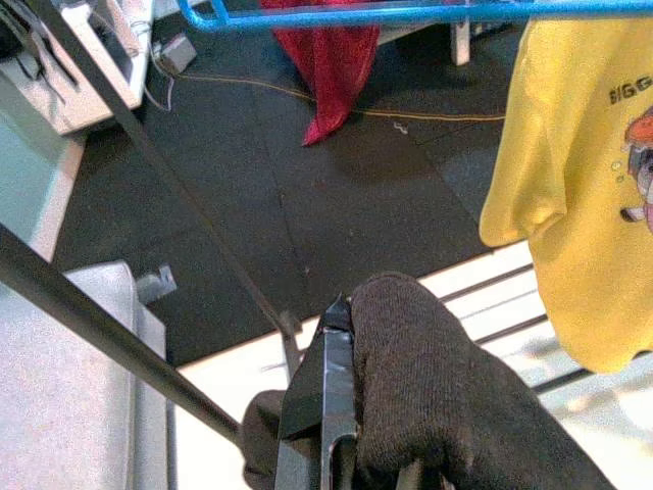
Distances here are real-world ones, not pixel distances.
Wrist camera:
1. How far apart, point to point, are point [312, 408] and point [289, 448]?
0.3 inches
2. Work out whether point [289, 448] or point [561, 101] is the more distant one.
point [561, 101]
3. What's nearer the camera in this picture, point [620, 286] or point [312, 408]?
point [312, 408]
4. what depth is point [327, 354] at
3.2 inches
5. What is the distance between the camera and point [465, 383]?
2.8 inches
